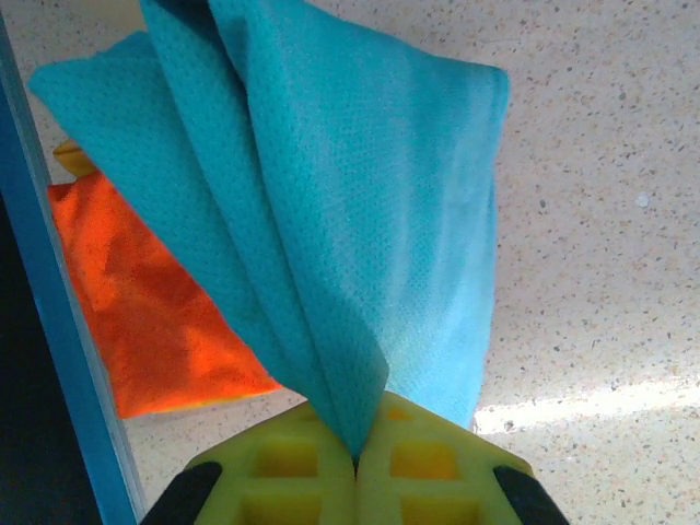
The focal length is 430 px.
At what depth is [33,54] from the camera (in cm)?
36.9

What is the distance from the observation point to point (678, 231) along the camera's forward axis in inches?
11.12

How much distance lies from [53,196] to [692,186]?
434 mm

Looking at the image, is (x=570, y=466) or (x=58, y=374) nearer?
(x=570, y=466)

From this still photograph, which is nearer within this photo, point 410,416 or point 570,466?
point 410,416

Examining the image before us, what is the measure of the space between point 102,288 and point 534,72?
35.1cm

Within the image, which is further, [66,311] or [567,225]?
[66,311]

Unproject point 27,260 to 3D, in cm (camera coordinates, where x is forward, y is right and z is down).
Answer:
(39.8, -30.4, -0.1)

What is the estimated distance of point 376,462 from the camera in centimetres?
6.3

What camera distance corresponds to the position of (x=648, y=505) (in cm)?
30.4

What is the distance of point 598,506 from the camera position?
1.021 ft

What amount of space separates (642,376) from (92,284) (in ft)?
1.336

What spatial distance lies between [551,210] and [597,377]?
12.5 centimetres

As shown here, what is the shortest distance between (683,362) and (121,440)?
46.5 cm

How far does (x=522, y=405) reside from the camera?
0.315m

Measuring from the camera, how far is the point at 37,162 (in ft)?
1.252

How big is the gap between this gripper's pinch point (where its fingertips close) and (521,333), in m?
0.250

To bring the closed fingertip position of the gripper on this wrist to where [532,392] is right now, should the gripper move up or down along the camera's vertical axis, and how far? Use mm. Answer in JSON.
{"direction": "down", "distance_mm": 62}

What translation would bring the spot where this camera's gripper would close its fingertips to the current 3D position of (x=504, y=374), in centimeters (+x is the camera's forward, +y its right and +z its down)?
(22.2, 11.4, 5.0)

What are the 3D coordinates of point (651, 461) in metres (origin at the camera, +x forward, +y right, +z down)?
(0.301, 0.215, 0.142)

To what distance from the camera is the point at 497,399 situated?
31.8cm

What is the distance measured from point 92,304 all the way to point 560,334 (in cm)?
35.3

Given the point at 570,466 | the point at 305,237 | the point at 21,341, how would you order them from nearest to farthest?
the point at 305,237, the point at 570,466, the point at 21,341

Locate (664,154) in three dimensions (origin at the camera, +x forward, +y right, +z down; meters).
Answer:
(0.279, 0.209, -0.071)

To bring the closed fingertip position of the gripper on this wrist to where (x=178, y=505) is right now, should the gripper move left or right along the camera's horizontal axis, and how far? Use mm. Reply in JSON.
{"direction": "left", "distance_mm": 23}

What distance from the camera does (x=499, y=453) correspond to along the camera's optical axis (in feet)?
0.215

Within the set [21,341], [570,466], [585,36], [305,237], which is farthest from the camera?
[21,341]
